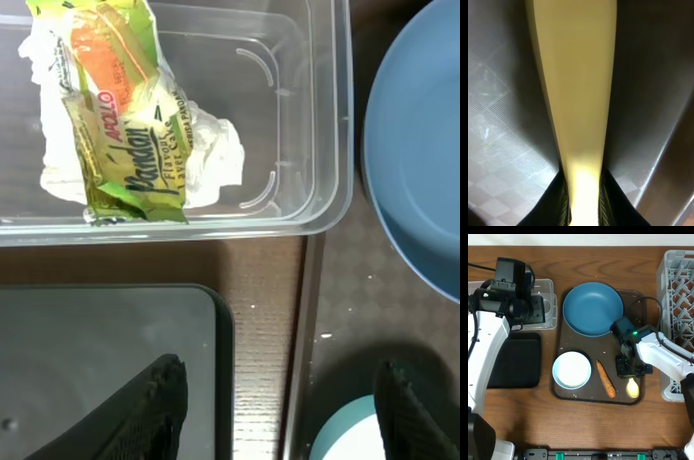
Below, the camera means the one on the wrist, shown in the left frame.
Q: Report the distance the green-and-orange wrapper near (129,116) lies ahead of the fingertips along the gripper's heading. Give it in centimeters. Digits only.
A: 14.0
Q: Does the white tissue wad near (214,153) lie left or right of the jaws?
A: left
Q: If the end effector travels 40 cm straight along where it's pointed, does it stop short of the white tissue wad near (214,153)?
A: No.
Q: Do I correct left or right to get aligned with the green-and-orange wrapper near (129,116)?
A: left
